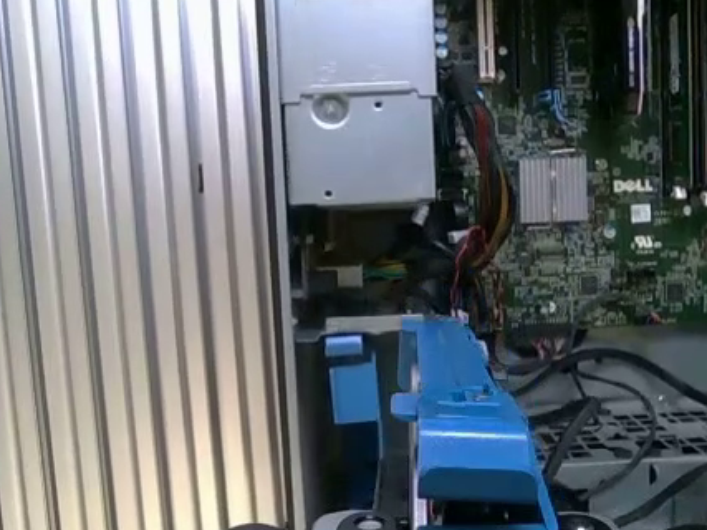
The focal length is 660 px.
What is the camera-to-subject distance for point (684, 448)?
371 millimetres

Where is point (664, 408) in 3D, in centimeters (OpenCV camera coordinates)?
(21.7, 10.0, 43.9)

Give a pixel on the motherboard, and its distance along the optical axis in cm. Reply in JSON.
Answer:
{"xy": [668, 128], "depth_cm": 42.0}

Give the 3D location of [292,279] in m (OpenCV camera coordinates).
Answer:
(-0.027, 0.007, 0.301)

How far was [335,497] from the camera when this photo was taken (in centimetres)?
35.4

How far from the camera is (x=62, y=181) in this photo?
0.475 metres

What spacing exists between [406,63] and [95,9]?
0.948ft

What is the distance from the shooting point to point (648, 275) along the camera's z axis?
0.426 meters

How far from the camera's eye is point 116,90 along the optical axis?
47.1 centimetres

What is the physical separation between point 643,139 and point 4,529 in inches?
20.57

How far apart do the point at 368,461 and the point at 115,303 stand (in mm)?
229

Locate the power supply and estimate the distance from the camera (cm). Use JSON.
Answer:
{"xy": [356, 28], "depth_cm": 28.3}

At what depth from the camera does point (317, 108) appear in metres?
0.287

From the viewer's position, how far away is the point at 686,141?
0.420 metres

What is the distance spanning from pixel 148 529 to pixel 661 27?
1.626 ft

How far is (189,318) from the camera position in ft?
1.550

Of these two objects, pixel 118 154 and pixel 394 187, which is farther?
pixel 118 154

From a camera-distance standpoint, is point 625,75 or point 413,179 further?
point 625,75
